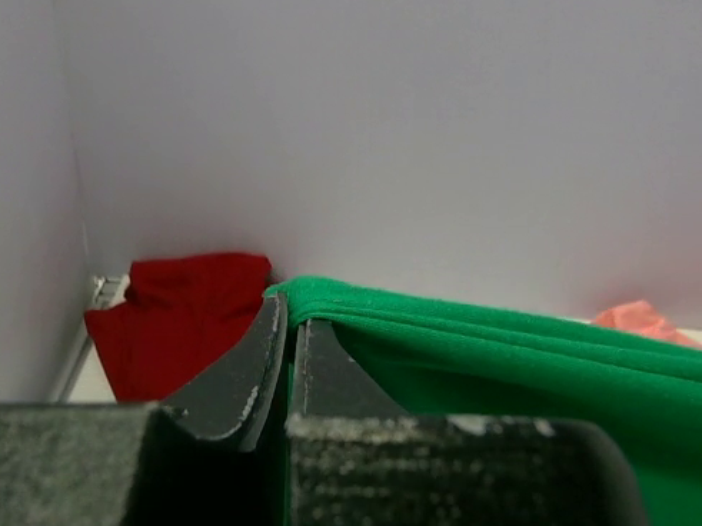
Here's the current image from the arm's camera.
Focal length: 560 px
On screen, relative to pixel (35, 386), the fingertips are higher.
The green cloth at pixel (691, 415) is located 0.095 m from the end effector's fingertips.
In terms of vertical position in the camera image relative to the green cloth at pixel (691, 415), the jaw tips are further up.
